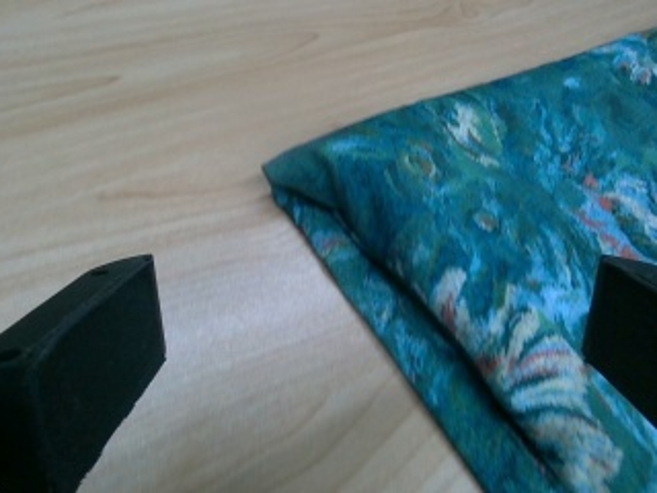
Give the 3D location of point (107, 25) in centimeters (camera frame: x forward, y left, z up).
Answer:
(20.0, 10.0, 10.0)

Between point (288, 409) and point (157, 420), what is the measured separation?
35 mm

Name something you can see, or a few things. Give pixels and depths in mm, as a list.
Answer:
- cloth (551, 224): 172 mm

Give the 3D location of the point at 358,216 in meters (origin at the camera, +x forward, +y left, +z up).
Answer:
(0.147, -0.010, 0.010)

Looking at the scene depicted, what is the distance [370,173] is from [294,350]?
0.06 meters

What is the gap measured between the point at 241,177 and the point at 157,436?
0.303ft

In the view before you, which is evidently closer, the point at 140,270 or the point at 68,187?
the point at 140,270

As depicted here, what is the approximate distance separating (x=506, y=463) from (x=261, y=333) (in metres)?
0.08

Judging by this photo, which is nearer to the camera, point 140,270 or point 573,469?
point 140,270

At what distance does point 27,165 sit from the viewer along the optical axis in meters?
0.15

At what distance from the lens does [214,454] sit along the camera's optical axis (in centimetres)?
11.7

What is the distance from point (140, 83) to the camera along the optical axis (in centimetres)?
18.4

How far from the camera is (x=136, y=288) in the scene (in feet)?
0.26

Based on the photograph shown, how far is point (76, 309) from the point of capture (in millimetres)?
66

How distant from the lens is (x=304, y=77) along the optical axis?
20.6 cm

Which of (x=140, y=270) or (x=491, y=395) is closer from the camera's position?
(x=140, y=270)

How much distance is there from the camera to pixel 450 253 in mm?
137

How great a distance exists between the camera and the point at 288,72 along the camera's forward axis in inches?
8.07
